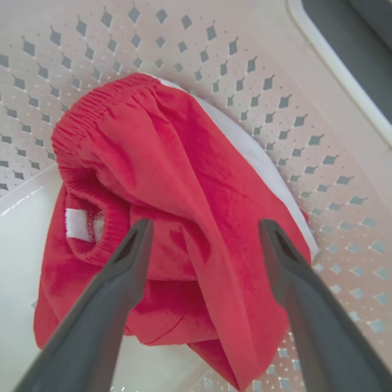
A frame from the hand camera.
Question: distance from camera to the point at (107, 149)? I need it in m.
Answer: 0.132

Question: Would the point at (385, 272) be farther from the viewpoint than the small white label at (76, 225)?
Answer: no

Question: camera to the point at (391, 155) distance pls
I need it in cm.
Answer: 10.6

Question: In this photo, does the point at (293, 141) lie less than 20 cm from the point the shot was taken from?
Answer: yes

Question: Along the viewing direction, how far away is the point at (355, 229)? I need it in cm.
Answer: 13.9

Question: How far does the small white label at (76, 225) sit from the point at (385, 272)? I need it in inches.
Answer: 6.7

